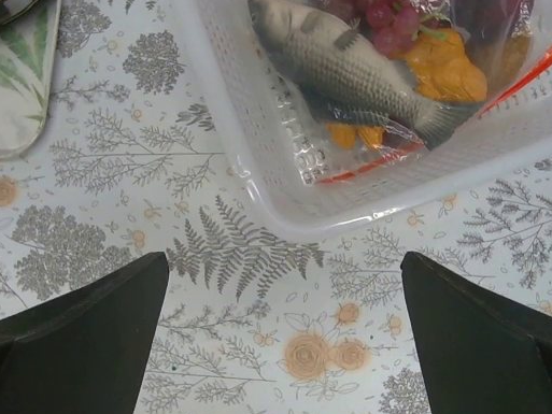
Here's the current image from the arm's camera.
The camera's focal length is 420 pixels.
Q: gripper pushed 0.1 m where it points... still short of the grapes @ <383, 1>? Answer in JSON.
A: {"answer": true}
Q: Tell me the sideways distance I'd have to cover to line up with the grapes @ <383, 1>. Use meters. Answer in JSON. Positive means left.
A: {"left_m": -0.071}
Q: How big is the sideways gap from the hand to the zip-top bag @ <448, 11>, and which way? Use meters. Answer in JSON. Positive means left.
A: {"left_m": -0.118}
